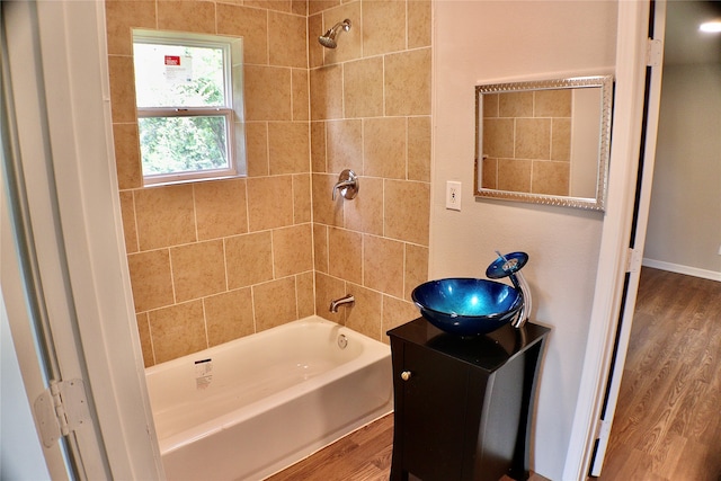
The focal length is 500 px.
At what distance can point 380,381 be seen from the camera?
2.71 meters

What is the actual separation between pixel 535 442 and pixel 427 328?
2.50 feet

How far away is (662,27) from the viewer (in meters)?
1.74

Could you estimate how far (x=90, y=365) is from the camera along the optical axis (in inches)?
32.3

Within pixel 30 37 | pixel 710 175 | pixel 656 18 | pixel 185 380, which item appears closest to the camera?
pixel 30 37

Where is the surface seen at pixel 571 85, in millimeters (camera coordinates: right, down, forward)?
(784, -577, 1841)

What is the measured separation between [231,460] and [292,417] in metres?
0.32

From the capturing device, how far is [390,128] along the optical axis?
102 inches

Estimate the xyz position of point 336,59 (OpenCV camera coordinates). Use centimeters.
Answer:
(-14, -102, 280)

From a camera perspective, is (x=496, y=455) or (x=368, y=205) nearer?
(x=496, y=455)

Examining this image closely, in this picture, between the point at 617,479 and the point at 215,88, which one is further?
the point at 215,88

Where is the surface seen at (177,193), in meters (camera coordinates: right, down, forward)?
(-0.95, -0.25, 2.58)

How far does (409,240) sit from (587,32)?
1243mm

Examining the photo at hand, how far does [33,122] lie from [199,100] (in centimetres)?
210

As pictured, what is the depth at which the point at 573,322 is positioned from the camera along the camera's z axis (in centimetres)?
202

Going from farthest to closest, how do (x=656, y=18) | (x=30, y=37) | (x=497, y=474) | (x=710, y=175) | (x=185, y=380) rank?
(x=710, y=175), (x=185, y=380), (x=497, y=474), (x=656, y=18), (x=30, y=37)

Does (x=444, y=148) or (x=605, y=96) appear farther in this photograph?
(x=444, y=148)

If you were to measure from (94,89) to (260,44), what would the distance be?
216 centimetres

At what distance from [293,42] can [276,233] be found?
3.71 ft

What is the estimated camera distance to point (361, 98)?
8.87 feet

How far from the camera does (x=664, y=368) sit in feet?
10.6

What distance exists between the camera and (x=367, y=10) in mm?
2574

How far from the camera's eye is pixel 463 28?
2.14m
